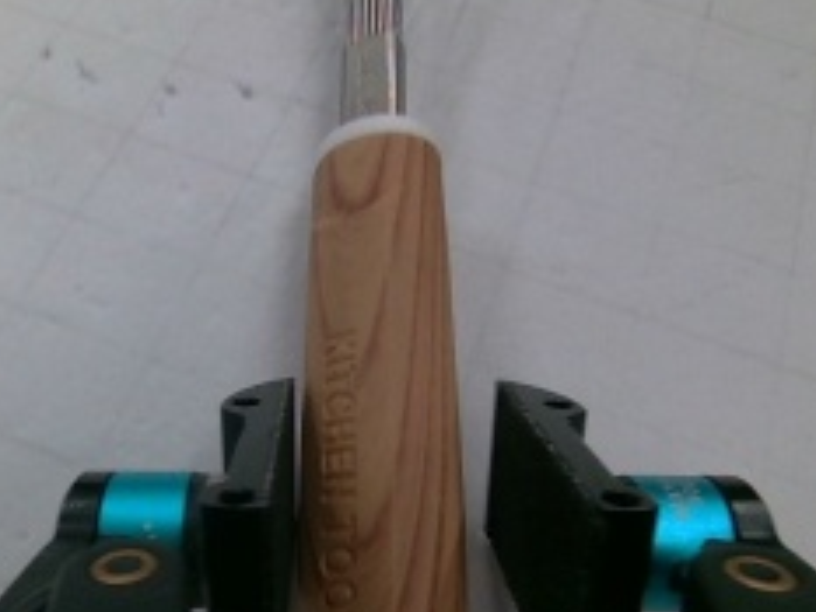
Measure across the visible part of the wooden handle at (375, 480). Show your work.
Physical size ≈ 1.8 cm
Endpoints: (302, 480), (460, 480)
Size in the image = 460 - 302 = 158 px
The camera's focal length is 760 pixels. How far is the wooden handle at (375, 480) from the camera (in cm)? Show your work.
Distance = focal length * physical size / size in the image = 760 * 1.8 / 158 = 8.7 cm
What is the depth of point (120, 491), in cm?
7.5
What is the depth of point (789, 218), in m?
0.140
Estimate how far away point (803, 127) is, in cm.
15.0
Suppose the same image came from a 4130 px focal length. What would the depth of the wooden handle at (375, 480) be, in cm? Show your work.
Distance = focal length * physical size / size in the image = 4130 * 1.8 / 158 = 47.1 cm
